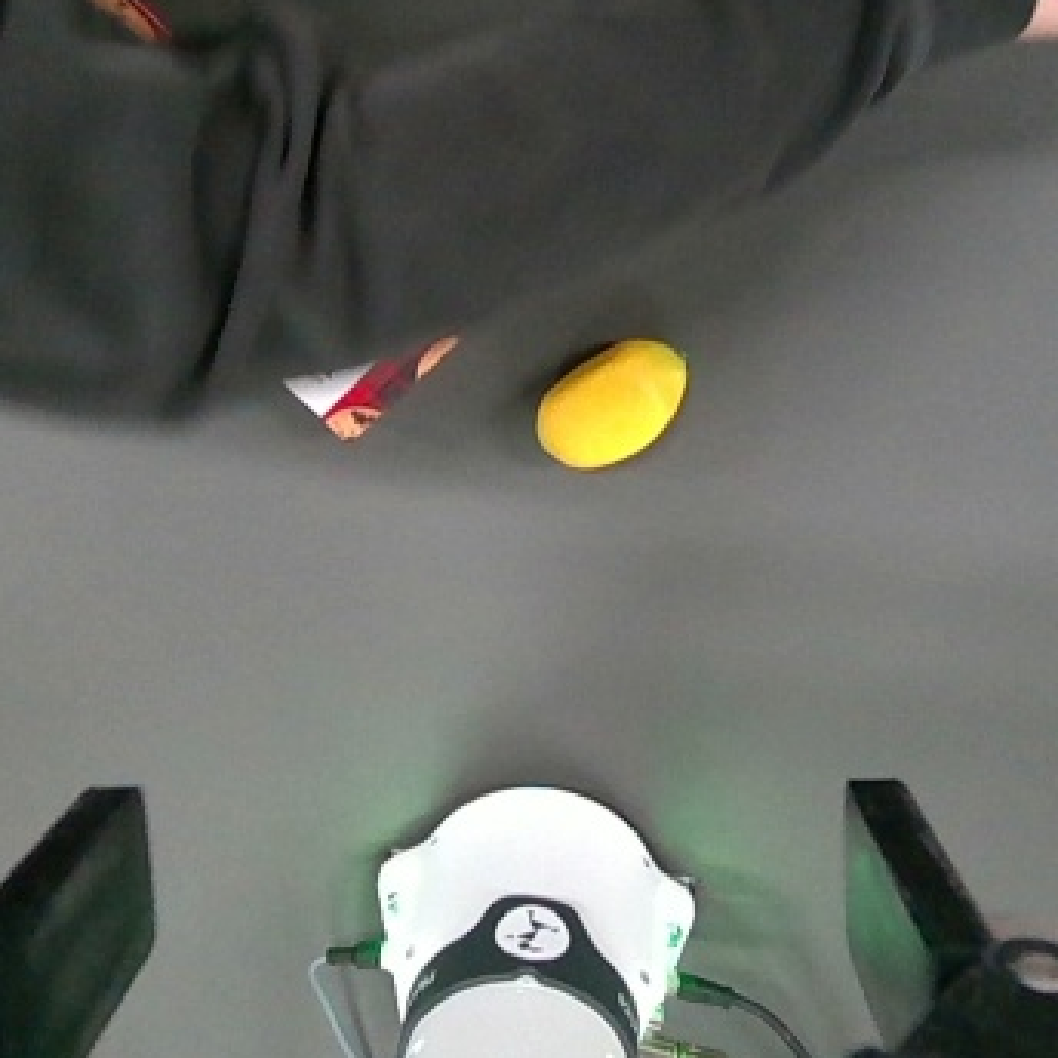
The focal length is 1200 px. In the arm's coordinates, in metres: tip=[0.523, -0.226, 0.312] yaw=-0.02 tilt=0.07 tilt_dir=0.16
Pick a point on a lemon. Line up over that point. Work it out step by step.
Lemon: pixel (616, 401)
Going straight down, the gripper lands at: (485, 375)
Error right in the picture ≈ 0.059 m
Error up in the picture ≈ -0.007 m
Picture right, in the arm's axes = (cos(yaw), sin(yaw)) = (cos(-0.02), sin(-0.02)) = (1.000, -0.020)
Picture up, in the arm's axes = (-sin(yaw), cos(yaw)) = (0.020, 1.000)
Move = error right × picture right + error up × picture up = 0.059 × (1.000, -0.020) + (-0.007) × (0.020, 1.000) = (0.059, -0.008) m
Target = tip + move = (0.523, -0.226) + (0.059, -0.008) = (0.582, -0.234) m
Length of the move = √(0.059² + (-0.008)²) = 0.060 m
Lined up before moving (within 0.02 m)? 0.060 ≥ 0.02, so no
